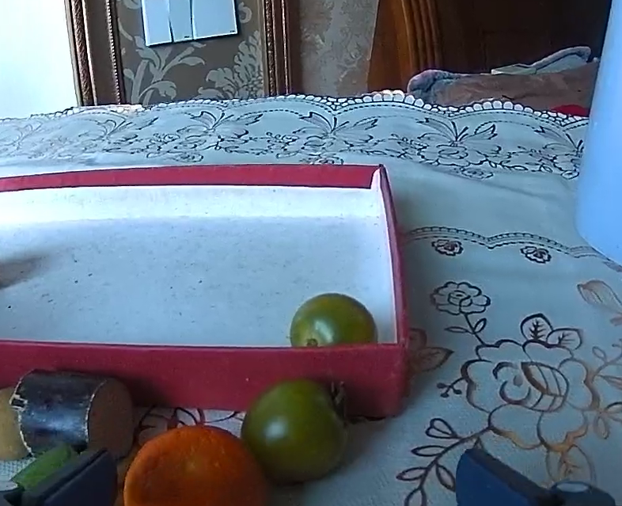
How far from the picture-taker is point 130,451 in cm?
20.0

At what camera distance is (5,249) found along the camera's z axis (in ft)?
1.168

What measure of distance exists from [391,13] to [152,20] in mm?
510

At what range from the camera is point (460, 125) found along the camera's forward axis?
0.577 metres

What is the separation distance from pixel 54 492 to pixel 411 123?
0.540 meters

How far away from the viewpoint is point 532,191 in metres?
0.426

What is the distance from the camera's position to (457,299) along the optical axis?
290mm

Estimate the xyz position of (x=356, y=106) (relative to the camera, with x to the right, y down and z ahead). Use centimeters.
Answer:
(4.9, -15.8, 62.1)

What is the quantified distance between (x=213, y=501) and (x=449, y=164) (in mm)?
387

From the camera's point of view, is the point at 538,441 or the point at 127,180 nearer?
the point at 538,441

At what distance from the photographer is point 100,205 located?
384 mm

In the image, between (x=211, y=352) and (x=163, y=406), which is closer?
(x=211, y=352)

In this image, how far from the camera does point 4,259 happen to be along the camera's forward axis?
341 millimetres

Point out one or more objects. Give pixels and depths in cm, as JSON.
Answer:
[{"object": "orange", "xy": [198, 495], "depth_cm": 15.1}, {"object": "red tray", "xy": [115, 356], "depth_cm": 20.4}, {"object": "green tomato", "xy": [332, 321], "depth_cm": 22.4}]

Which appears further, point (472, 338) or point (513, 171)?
point (513, 171)

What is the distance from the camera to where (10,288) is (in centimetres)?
31.0

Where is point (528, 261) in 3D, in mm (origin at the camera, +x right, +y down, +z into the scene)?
(123, 3, 320)

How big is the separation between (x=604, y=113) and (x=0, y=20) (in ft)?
2.958
